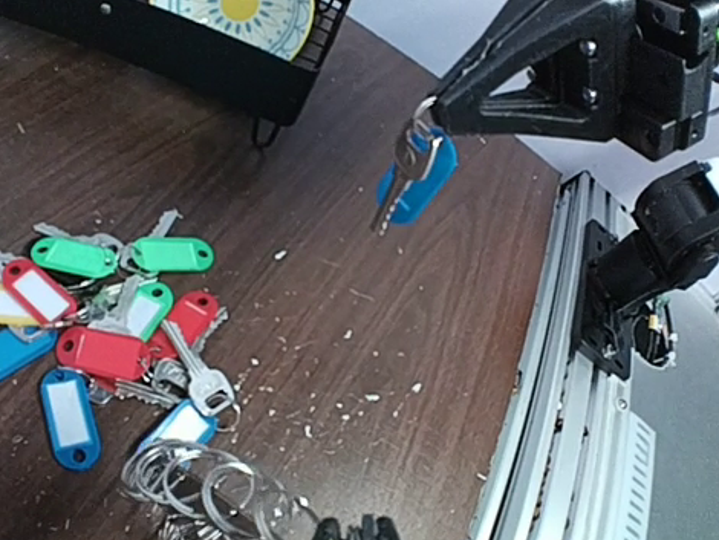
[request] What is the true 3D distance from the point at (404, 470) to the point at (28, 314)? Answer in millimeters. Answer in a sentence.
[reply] It comes to 213 mm.
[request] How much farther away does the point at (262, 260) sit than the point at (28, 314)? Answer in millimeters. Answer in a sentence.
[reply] It's 95 mm deeper.
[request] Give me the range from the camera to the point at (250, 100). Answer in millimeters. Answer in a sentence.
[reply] The camera is 333 mm from the point at (250, 100).
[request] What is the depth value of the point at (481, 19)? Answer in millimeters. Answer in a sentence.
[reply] Its depth is about 563 mm.
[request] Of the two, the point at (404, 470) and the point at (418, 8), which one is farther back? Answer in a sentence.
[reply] The point at (418, 8) is farther.
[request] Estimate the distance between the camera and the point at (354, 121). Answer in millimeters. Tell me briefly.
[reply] About 437 mm from the camera.
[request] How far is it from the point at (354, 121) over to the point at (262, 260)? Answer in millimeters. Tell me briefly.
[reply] roughly 188 mm
